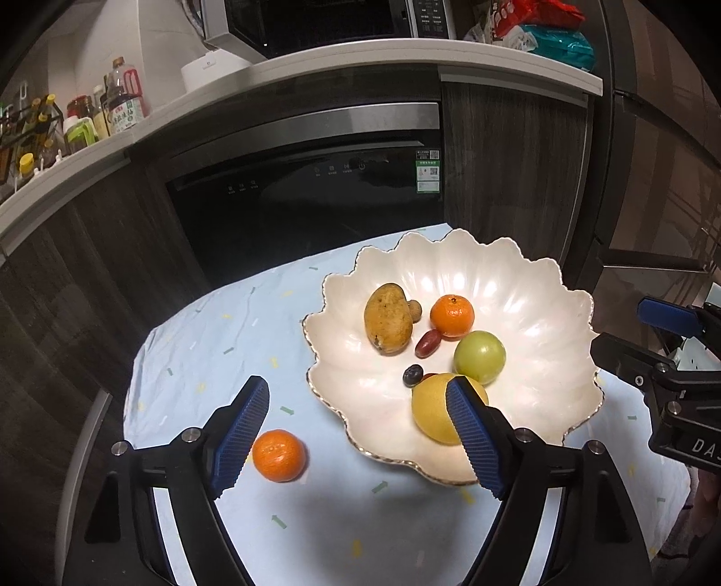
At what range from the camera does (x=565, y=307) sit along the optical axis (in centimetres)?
23.2

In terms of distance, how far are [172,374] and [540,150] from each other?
70.6 centimetres

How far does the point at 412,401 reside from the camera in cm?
20.5

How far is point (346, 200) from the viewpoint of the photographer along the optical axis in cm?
50.5

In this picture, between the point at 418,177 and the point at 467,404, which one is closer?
the point at 467,404

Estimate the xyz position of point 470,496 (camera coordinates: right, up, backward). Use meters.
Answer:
(0.090, -0.151, -0.170)

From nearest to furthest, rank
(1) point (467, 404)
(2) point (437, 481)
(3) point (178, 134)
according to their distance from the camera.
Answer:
(1) point (467, 404) → (2) point (437, 481) → (3) point (178, 134)

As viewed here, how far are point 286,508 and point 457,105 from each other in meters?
0.58

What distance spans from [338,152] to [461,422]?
47.6 centimetres

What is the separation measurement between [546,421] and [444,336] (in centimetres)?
14.1

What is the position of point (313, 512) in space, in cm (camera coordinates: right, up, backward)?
(-3.5, -16.7, -17.8)

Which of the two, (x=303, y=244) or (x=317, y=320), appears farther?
(x=303, y=244)

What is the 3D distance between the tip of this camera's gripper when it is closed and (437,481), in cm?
8.1

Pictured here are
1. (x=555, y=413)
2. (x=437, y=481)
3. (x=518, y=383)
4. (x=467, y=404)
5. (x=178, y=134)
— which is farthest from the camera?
(x=178, y=134)

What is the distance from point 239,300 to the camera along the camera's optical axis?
0.38 metres

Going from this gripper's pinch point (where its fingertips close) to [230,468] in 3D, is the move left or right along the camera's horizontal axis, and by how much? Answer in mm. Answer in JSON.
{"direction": "left", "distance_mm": 39}

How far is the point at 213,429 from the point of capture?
0.07 m

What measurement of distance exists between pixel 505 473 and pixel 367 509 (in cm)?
16.9

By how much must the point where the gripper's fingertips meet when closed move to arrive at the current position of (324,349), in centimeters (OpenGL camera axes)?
(-2.9, -0.2, -11.1)

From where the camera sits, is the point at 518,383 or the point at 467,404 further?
the point at 518,383

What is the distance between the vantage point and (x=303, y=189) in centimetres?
49.3

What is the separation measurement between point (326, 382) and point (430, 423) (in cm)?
8.6

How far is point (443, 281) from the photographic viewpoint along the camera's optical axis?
32.9cm

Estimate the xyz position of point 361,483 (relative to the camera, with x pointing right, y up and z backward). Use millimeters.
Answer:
(3, -145, -195)

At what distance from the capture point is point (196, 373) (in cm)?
29.1

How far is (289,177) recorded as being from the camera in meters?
0.48

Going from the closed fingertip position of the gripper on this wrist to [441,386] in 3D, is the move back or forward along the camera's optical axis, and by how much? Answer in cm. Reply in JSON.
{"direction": "forward", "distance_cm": 6.0}
